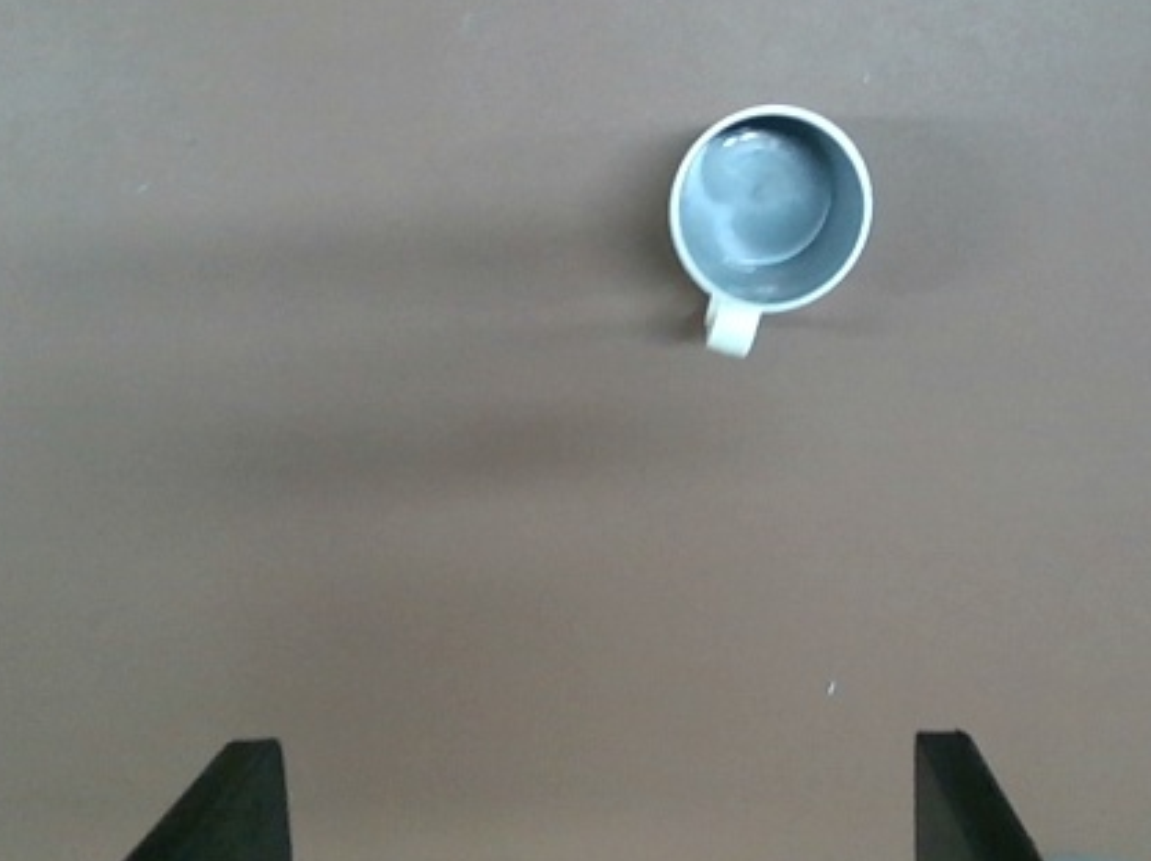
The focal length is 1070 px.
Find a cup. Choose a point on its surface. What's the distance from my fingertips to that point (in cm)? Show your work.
Where the fingertips would meet: pixel (604, 751), depth ≈ 16.4 cm
Cup: pixel (768, 205), depth ≈ 52.8 cm
Ahead = object depth − fingertip depth = 52.8 − 16.4 = 36.4 cm
Right of the fingertips ≈ 5.7 cm
Down from the fingertips ≈ -13.7 cm
Distance = √(ahead² + right² + down²) = √(36.4² + 5.7² + (-13.7)²) = 39.3 cm
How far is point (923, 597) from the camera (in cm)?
57.9
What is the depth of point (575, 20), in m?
0.515
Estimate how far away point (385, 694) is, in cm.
60.4
